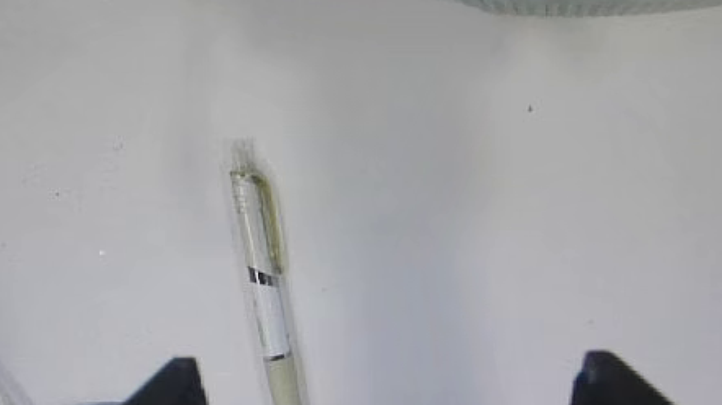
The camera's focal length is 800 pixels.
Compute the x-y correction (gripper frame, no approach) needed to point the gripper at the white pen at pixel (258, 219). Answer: left 0.051 m / down 0.077 m
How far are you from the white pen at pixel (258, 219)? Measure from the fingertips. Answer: 0.239 m
